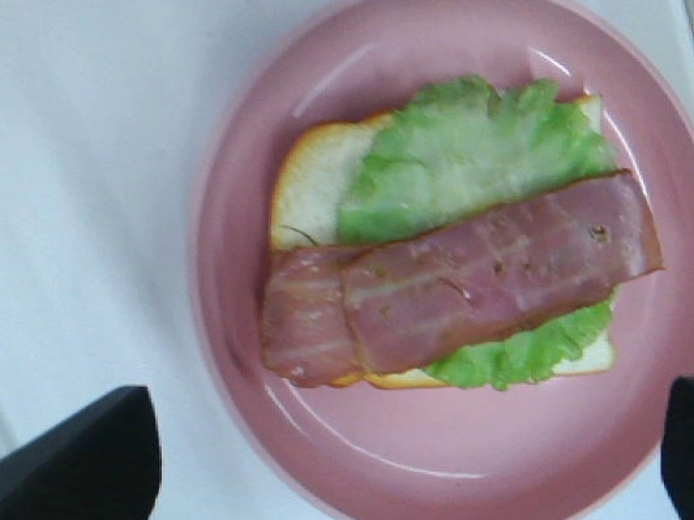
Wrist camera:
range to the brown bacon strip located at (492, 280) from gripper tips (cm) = 12
